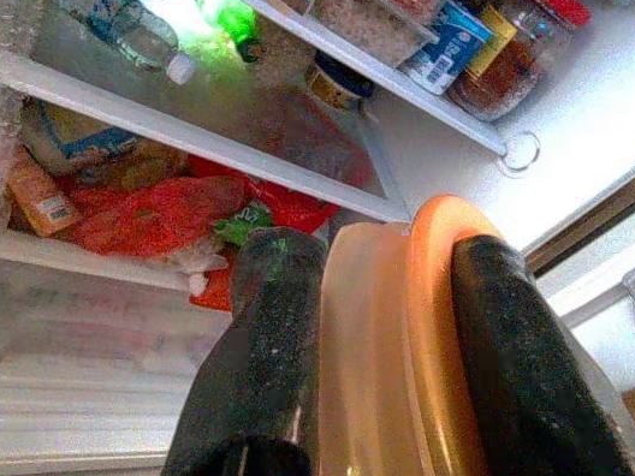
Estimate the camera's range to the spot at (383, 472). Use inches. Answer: 2.6
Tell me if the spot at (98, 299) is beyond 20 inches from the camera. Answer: yes
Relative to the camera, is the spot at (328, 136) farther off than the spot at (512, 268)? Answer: yes
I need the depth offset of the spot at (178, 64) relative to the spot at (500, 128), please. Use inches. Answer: -3.6
